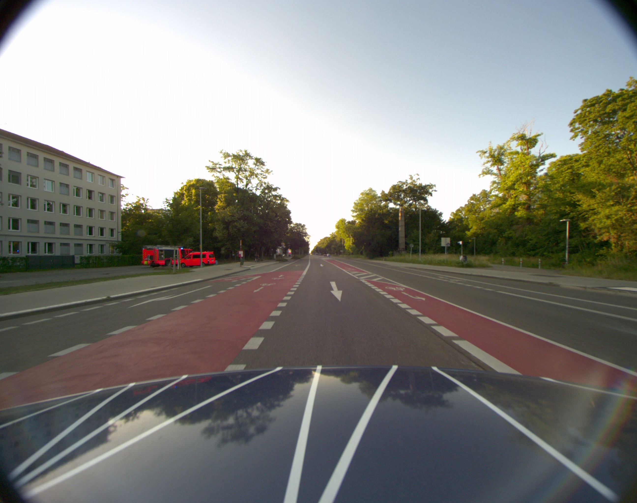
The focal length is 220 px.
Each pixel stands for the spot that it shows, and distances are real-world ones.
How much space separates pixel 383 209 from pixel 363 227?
8.16 metres

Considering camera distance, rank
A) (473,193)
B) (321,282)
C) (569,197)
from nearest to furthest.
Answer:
(321,282) → (569,197) → (473,193)

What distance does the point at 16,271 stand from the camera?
80.6ft

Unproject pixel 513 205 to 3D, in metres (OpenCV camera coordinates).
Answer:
(28.41, -7.05, 32.86)

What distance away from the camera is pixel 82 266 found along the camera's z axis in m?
32.4

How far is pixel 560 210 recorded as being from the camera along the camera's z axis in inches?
877

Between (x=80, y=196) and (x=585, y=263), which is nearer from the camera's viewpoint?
(x=585, y=263)

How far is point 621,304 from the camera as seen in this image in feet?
24.8

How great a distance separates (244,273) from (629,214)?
3078 centimetres

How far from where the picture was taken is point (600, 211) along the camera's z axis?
1792 centimetres

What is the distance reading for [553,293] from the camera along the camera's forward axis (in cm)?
961

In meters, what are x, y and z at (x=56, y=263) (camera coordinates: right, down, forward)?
(-33.02, 1.20, 28.03)

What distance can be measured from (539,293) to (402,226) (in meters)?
43.4

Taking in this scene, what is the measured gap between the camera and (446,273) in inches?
765

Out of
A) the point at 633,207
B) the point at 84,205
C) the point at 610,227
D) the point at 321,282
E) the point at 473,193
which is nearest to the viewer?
the point at 321,282

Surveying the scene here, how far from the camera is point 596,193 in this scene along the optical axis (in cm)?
1752

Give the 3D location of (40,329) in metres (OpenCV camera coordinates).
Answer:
(-7.10, 1.93, 5.69)

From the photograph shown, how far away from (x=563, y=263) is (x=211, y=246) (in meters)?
53.2

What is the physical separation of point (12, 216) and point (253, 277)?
40.0 m

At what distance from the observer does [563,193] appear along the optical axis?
72.8ft

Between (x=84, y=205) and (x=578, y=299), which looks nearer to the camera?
(x=578, y=299)

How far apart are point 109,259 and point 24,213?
11945 mm
